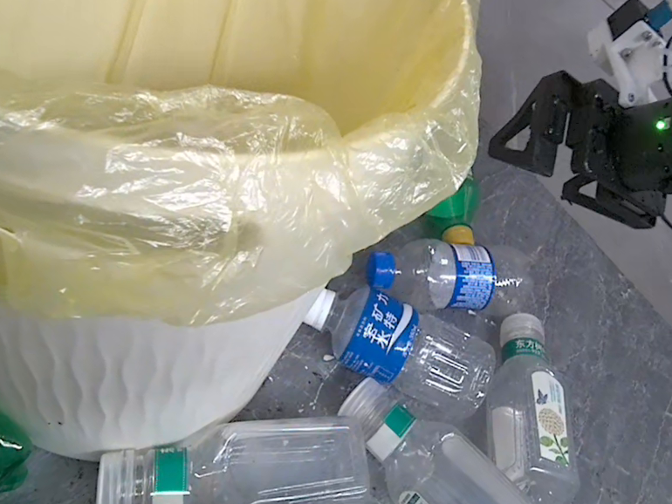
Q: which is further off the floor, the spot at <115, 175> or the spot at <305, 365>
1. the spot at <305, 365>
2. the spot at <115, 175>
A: 2
